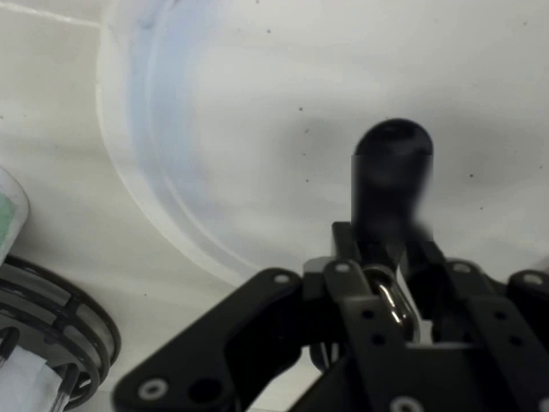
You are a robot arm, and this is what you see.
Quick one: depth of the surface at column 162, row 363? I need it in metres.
Approx. 0.089 metres.
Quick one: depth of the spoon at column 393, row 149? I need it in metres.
Approx. 0.152 metres.
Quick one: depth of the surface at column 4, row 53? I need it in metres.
Approx. 0.174 metres.
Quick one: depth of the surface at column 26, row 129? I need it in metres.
Approx. 0.194 metres.
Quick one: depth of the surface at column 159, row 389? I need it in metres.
Approx. 0.082 metres.
